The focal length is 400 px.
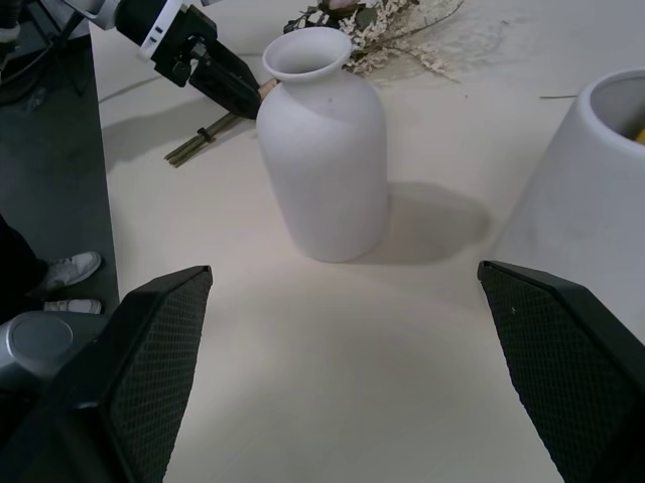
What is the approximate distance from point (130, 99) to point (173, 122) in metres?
0.083

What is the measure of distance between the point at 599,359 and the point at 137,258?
317 mm

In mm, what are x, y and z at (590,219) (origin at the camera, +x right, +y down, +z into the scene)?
(114, -8, 164)

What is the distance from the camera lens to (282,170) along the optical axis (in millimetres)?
230

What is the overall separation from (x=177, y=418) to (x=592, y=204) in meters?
0.169

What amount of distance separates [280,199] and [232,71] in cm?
17.1

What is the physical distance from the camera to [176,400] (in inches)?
3.01

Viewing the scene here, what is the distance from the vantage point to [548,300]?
7.3 centimetres

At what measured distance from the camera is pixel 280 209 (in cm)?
27.4

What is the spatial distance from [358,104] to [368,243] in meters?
0.102

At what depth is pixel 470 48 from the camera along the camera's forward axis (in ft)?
1.383

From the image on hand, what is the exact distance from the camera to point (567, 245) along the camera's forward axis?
17.9cm

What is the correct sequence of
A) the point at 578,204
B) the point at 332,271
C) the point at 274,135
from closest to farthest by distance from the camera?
the point at 578,204, the point at 274,135, the point at 332,271

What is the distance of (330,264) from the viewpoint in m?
0.288

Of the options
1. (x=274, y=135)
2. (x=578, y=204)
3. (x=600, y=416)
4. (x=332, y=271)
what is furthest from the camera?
(x=332, y=271)

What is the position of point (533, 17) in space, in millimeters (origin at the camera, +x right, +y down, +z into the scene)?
(242, -248, 441)

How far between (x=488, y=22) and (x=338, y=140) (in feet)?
1.171

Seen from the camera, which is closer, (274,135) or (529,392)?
(529,392)

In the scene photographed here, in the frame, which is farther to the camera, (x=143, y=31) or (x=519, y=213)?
(x=143, y=31)

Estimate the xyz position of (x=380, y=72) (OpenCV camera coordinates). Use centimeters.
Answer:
(6.7, -17.6, 41.8)

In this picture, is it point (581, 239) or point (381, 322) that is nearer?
point (581, 239)

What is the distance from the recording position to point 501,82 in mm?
382

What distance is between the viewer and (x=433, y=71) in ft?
1.333
